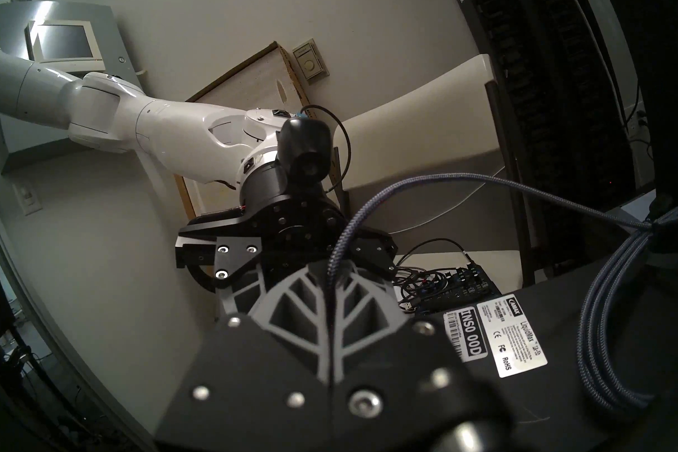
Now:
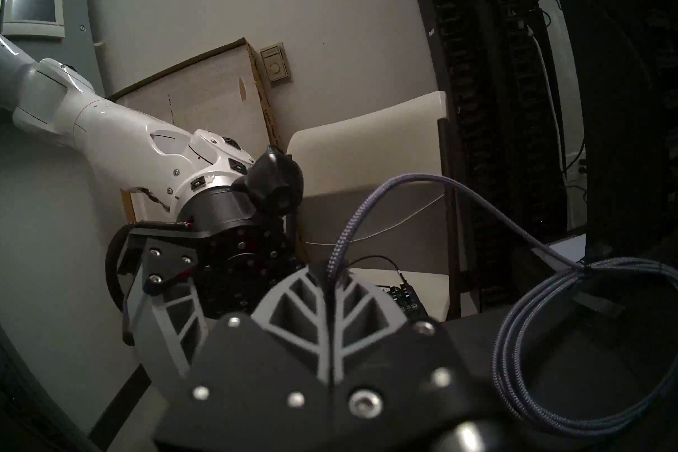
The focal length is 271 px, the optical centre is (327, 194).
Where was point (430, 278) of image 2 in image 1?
[499, 255]
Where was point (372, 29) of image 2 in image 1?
[400, 7]
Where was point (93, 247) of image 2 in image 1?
[163, 260]
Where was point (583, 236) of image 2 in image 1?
[652, 192]
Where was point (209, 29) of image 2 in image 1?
[240, 40]
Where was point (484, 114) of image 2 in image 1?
[533, 73]
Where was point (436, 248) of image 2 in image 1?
[502, 225]
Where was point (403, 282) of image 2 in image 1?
[469, 262]
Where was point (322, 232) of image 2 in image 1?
[378, 222]
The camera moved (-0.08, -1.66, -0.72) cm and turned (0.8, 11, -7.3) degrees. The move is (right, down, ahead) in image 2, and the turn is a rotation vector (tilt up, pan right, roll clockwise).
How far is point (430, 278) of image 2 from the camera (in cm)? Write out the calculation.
Match in image 1: (499, 255)
Lens distortion: too large to triangulate
Depth by eye ≈ 62.7 cm
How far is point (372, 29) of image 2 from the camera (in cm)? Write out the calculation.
Match in image 1: (400, 7)
Lens distortion: too large to triangulate
Depth by eye ≈ 88.3 cm
